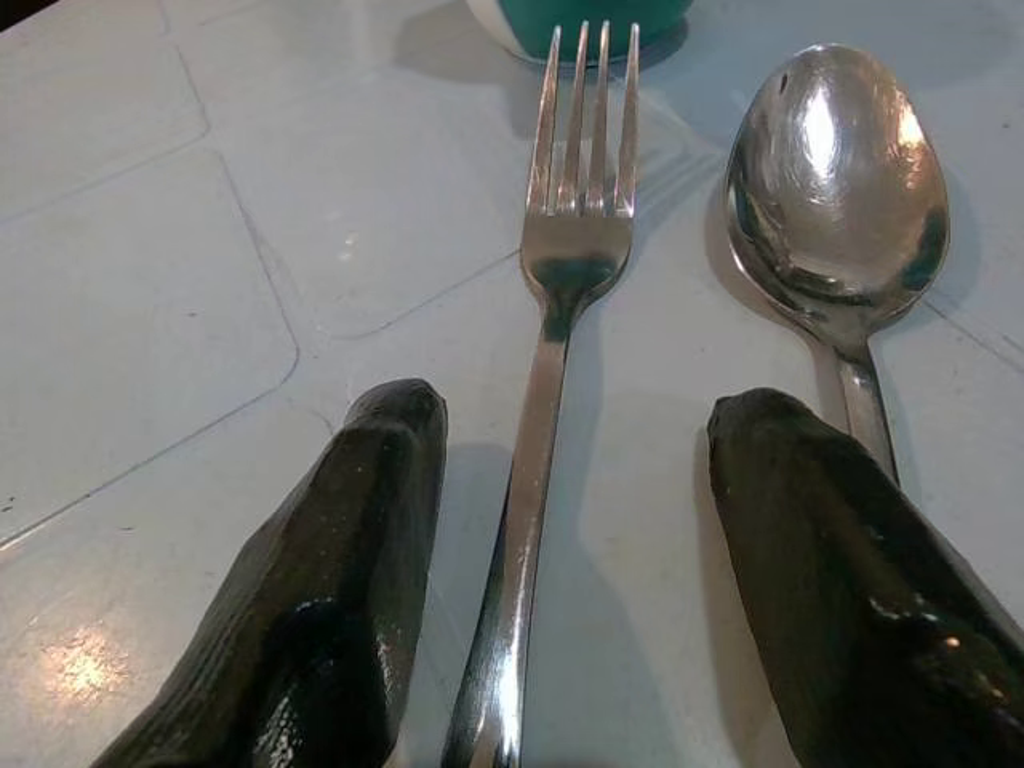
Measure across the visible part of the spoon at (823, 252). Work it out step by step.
Actual span ≈ 3.6 cm
Edges: (728, 232), (933, 277)
Span in the image = sqrt((933 - 728)^2 + (277 - 232)^2) = 210 px
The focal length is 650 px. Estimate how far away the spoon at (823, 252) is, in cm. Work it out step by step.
Distance from the camera = focal length * actual span / span in the image = 650 * 3.6 / 210 = 11.1 cm
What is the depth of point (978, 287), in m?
0.12
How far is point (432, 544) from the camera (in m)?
0.10
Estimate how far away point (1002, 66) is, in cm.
16.5
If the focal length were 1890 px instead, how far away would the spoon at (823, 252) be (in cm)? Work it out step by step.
Distance from the camera = focal length * actual span / span in the image = 1890 * 3.6 / 210 = 32.4 cm
